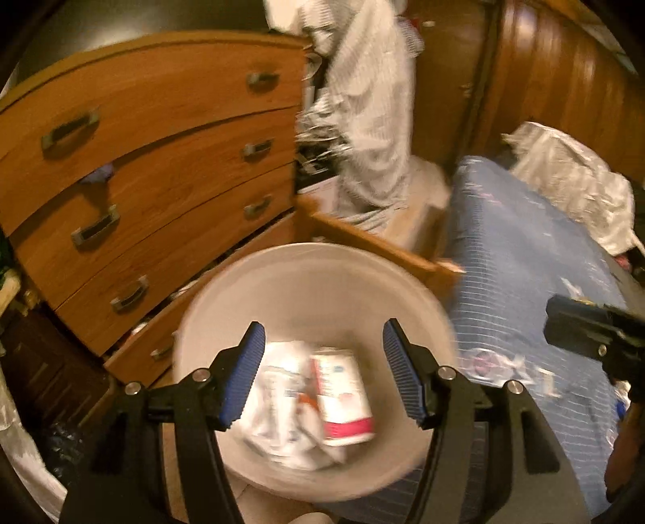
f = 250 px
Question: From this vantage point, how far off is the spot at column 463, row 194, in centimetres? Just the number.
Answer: 57.9

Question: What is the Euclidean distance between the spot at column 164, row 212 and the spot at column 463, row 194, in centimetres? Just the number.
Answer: 72.1

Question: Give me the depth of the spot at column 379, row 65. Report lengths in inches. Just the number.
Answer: 33.1

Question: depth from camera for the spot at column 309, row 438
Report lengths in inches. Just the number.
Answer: 9.1

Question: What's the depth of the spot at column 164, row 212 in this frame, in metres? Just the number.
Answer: 0.401

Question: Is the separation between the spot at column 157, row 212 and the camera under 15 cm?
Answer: no

